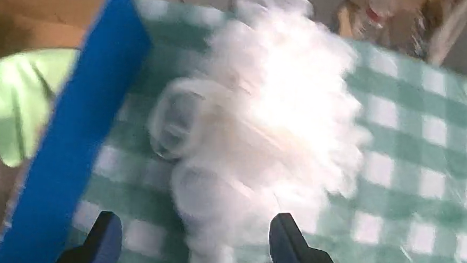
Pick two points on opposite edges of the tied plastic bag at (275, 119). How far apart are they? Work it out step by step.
Actual size ≈ 13.9 cm
Opposite edges: (160, 155), (353, 96)
Apparent size = √((353 − 160)² + (155 − 96)²) = 202 px
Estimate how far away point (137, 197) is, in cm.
29.4
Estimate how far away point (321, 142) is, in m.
0.198
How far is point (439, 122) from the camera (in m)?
0.277
